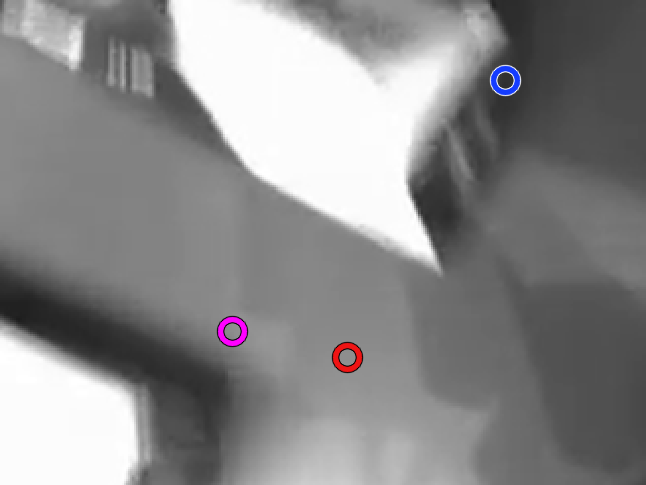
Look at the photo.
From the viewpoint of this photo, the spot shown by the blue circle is 11.3 in away.
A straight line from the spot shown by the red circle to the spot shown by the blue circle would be 3.2 in long.
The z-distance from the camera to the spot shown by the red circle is 11.0 in.
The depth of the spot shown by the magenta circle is 11.5 in.
